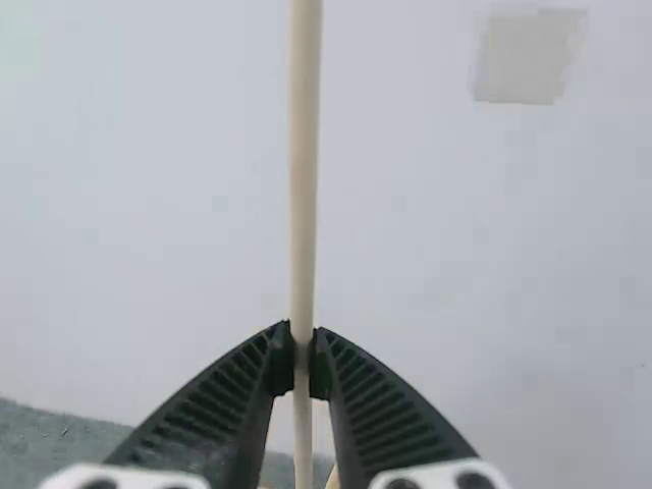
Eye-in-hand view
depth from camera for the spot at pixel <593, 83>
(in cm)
30.5 centimetres.
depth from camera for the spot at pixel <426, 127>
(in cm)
35.2 centimetres.
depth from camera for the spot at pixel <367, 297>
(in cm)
41.9 centimetres.
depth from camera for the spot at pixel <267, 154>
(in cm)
39.7 centimetres.
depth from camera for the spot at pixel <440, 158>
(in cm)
35.7 centimetres.
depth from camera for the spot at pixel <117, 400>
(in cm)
56.5 centimetres.
